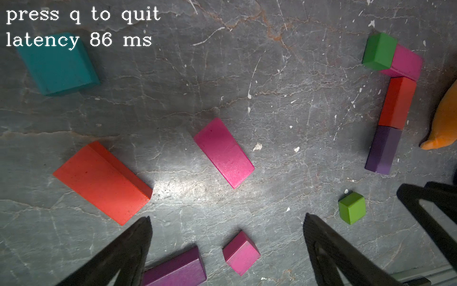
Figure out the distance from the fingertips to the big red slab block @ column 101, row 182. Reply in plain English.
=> The big red slab block @ column 101, row 182 is 10.0cm away.
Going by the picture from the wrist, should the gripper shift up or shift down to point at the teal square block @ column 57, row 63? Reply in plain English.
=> Go up to aim at the teal square block @ column 57, row 63.
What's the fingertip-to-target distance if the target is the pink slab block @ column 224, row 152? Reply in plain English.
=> The fingertips are 6.3cm from the pink slab block @ column 224, row 152.
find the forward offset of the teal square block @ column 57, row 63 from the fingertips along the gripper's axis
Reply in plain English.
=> Roughly 4.8cm.
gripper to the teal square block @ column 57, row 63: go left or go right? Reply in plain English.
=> left
